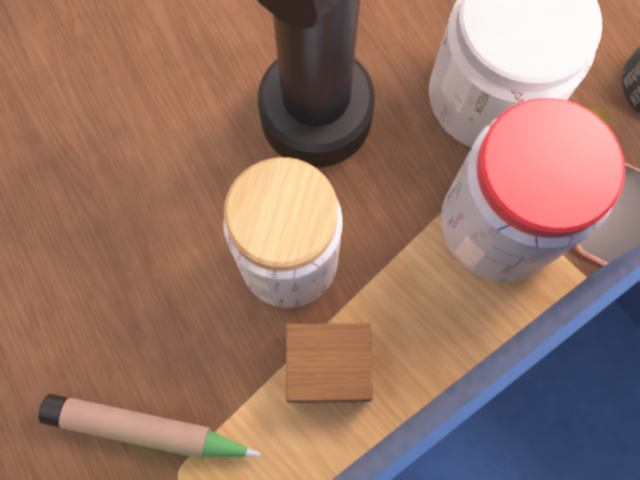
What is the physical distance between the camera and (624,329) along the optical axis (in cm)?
46.2

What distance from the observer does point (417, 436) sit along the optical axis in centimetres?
30.8

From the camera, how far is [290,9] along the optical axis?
1.042ft

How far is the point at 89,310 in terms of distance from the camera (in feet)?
1.532

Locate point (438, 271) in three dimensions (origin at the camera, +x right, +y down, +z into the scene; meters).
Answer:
(0.077, 0.020, 0.473)

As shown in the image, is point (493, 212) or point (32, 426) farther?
point (32, 426)

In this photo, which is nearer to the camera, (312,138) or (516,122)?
(516,122)

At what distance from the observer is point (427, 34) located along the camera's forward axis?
0.519 metres

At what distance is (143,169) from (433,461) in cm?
26.6

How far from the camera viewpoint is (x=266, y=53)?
515mm

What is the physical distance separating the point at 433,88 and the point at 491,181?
5.33 inches

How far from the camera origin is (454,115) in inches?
18.41

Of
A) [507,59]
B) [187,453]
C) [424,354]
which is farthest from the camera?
[424,354]

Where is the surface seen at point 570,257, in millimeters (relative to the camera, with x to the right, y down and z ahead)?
(164, 11, 477)

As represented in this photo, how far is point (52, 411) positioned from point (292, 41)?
25.6 centimetres

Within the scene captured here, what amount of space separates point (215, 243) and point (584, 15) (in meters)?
0.262

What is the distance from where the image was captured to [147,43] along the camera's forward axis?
517mm
